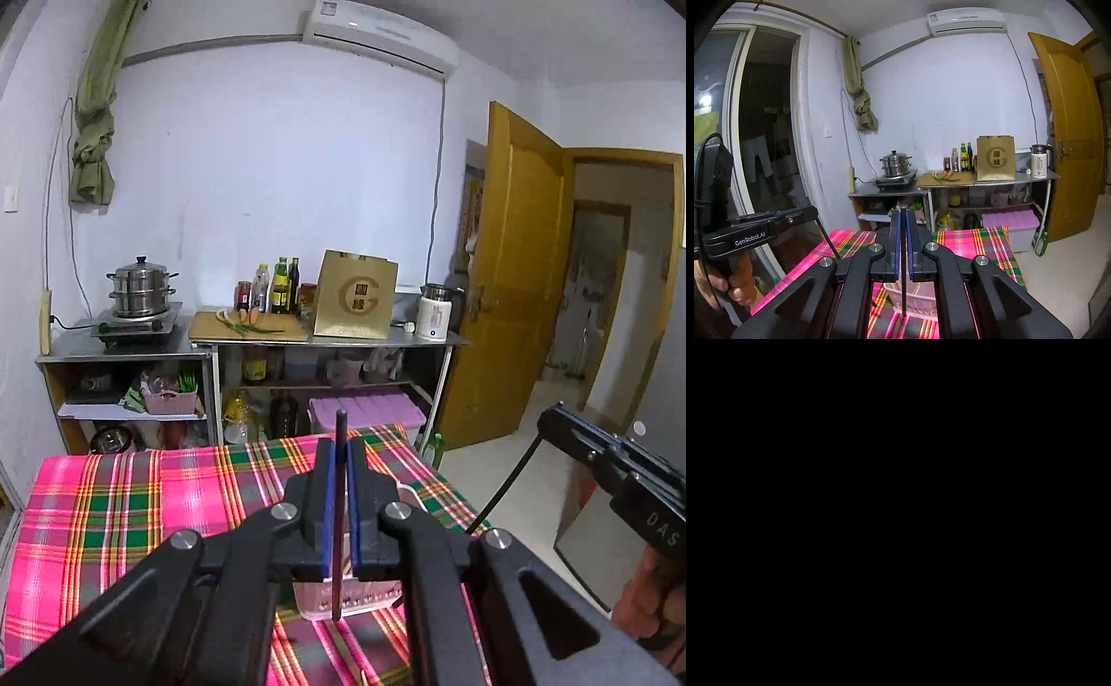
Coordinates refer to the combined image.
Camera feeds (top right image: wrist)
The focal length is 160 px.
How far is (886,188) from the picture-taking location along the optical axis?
136.3cm

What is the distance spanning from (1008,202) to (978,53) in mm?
1484

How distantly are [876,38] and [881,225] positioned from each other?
2.17 metres

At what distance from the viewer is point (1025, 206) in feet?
3.95

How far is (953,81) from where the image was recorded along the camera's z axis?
1.30 metres

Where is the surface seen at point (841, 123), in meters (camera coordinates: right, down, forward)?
(-0.554, -0.481, 1.375)

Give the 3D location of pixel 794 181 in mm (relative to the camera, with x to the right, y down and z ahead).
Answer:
(-1342, 81, 1695)

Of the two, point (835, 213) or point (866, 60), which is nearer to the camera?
point (835, 213)

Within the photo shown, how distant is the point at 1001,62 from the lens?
105.2 centimetres

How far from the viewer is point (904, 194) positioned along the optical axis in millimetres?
1214

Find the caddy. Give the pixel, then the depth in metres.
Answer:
[918,300], 0.245 metres

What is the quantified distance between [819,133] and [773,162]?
203.9 centimetres

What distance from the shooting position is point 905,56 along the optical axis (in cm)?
137.8

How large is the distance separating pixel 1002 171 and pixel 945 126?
0.72 m

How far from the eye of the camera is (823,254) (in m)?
0.55

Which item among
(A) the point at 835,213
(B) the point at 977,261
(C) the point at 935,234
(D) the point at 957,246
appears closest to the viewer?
(B) the point at 977,261

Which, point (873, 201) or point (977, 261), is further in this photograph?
point (873, 201)

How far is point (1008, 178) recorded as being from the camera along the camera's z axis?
0.96m
